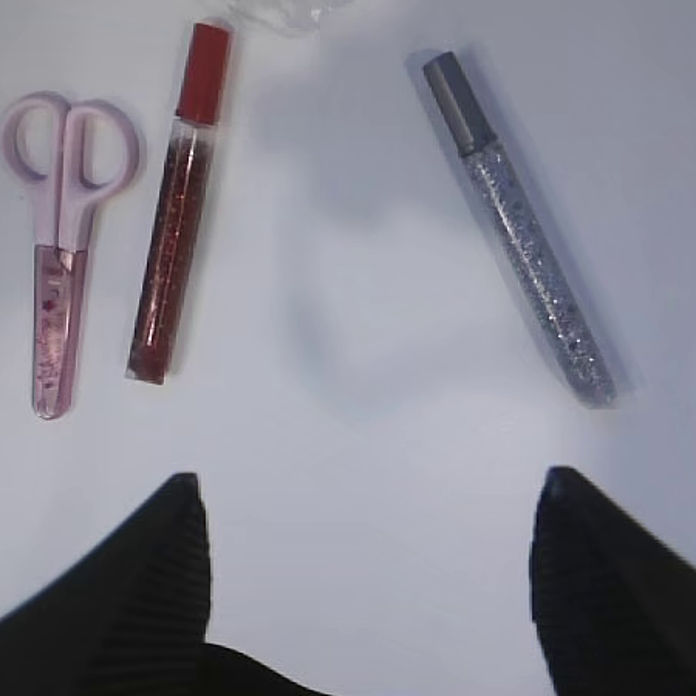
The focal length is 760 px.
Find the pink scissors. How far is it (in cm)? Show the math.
Position in the image: (65, 200)
Endpoints: (70, 105), (70, 402)
Apparent size = 402 - 105 = 297 px
Actual size ≈ 11.4 cm
Distance from the camera = focal length * actual size / apparent size = 760 * 11.4 / 297 = 29.2 cm
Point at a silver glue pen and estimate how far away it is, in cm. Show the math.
Position in the image: (549, 296)
Endpoints: (436, 57), (602, 406)
Apparent size = sqrt((602 - 436)^2 + (406 - 57)^2) = 386 px
Actual size ≈ 12.8 cm
Distance from the camera = focal length * actual size / apparent size = 760 * 12.8 / 386 = 25.2 cm
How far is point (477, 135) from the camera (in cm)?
24.8
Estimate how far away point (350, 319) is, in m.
0.28
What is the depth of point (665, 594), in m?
0.08
